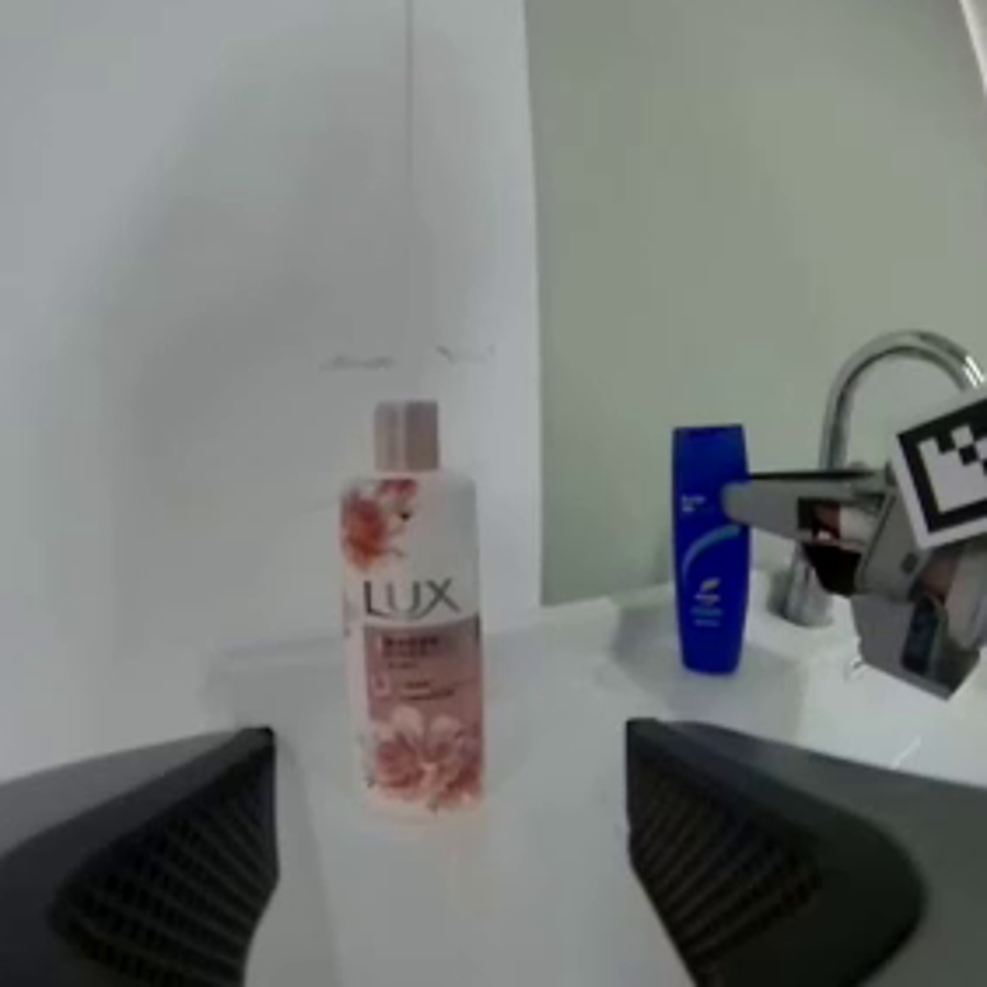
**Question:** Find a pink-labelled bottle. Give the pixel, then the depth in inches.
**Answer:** (x=411, y=614), 9.5 in

